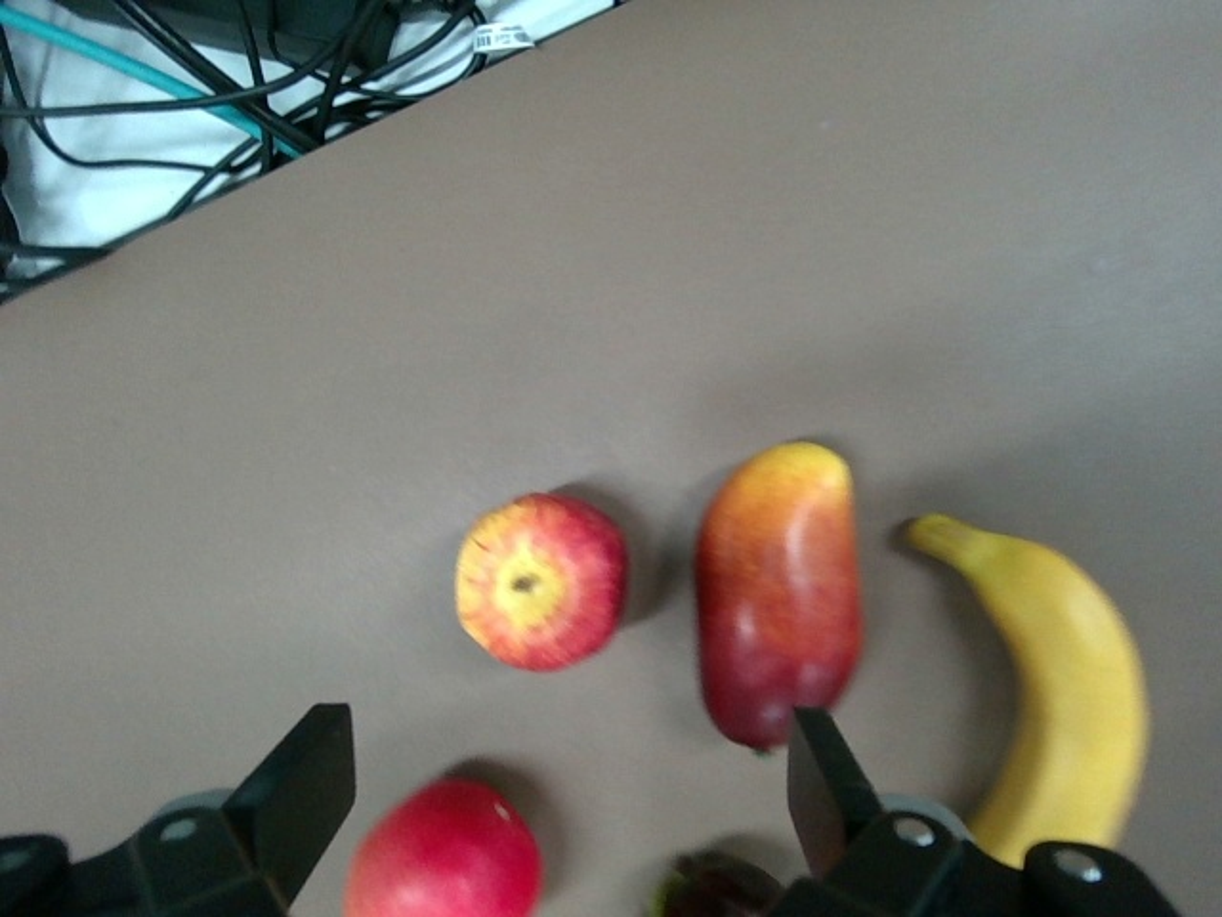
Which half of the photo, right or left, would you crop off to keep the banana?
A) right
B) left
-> B
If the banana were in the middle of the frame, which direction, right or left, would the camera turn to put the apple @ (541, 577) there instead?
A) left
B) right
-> A
